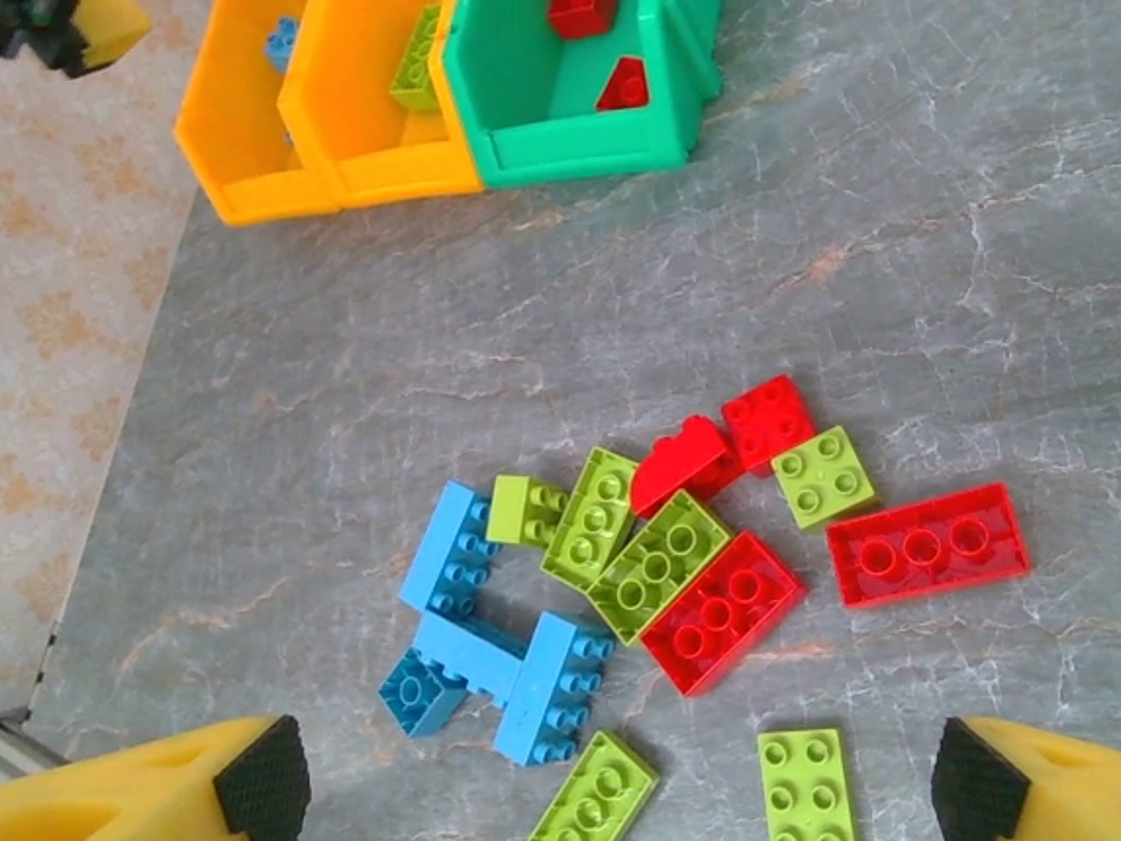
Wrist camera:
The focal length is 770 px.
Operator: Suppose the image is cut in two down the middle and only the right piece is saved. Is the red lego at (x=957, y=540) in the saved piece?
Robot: Yes.
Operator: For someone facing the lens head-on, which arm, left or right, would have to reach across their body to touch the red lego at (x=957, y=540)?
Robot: Right.
